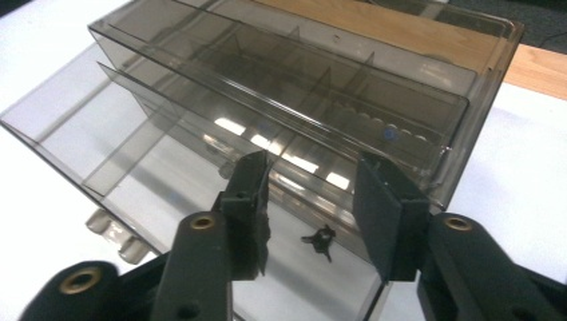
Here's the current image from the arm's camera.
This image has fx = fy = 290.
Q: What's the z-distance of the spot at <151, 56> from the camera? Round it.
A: 17 cm
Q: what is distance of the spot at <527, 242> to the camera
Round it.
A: 19 cm
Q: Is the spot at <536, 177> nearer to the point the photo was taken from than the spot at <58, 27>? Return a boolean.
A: True
